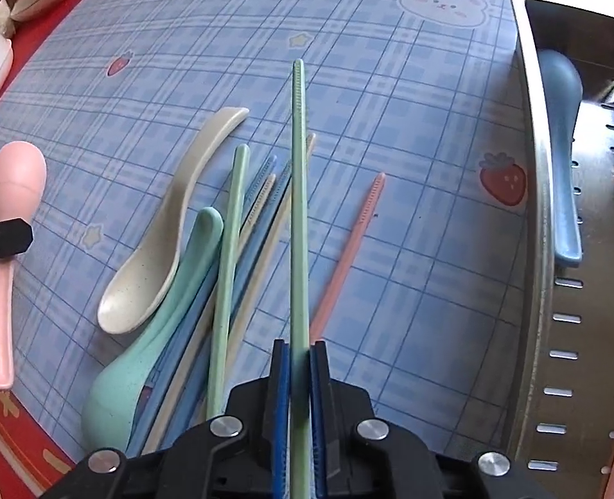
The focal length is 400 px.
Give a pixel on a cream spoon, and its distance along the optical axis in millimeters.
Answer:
(165, 241), 195 millimeters

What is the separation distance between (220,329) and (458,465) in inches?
4.89

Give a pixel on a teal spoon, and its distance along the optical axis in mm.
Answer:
(152, 343), 179 mm

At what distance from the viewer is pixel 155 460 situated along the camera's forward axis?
0.221 ft

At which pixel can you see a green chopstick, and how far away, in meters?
(298, 183), 0.152 meters

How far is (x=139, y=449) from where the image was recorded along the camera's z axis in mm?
166

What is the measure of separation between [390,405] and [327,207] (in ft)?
0.320

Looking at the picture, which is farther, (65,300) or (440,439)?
(65,300)

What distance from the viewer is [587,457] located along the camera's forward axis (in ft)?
0.387

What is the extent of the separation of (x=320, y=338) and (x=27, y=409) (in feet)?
0.655

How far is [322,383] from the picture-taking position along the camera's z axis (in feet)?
0.304

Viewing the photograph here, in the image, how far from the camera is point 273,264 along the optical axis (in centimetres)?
18.9

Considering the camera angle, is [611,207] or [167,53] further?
[167,53]

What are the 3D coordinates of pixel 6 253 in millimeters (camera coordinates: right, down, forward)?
(-160, 2, 167)

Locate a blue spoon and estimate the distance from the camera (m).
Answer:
(560, 144), 0.162 m

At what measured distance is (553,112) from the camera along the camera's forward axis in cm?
16.4

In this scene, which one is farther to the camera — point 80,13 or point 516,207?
point 80,13

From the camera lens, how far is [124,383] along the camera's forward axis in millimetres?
167

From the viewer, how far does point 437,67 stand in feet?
0.691

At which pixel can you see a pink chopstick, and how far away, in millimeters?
[348, 260], 178 millimeters

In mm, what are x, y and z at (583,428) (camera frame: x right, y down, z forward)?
(117, 75, 124)

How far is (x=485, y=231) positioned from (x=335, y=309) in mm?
77
